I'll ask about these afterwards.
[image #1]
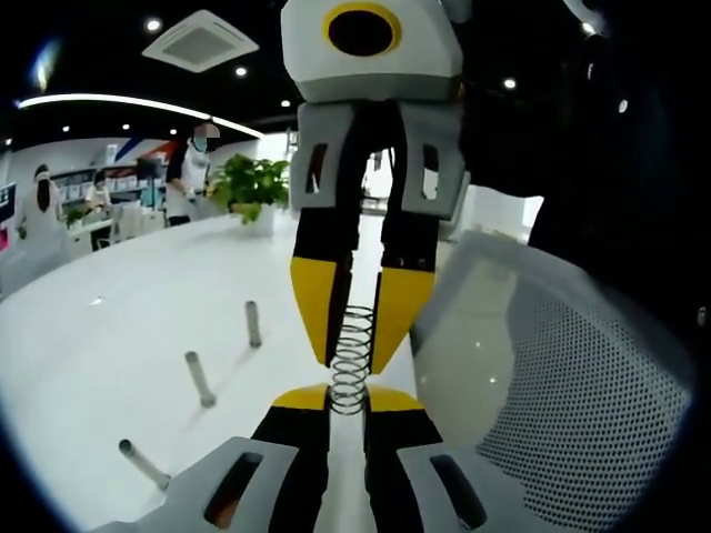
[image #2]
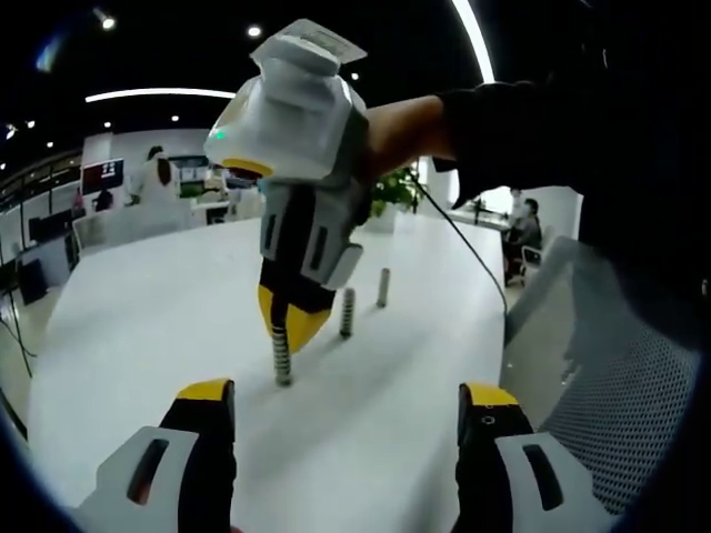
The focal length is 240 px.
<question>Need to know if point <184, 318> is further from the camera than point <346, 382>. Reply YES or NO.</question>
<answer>YES.</answer>
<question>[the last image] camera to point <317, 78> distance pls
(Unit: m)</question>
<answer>0.079 metres.</answer>
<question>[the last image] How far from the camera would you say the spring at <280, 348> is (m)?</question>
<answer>0.174 metres.</answer>
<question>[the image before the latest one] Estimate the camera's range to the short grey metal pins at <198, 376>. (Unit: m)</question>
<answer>0.151 metres.</answer>
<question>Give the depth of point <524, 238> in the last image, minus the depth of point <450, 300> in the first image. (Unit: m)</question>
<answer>2.333 metres.</answer>
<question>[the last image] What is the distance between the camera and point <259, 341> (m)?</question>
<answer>0.246 metres.</answer>
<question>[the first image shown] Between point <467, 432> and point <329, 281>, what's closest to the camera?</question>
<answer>Point <329, 281>.</answer>
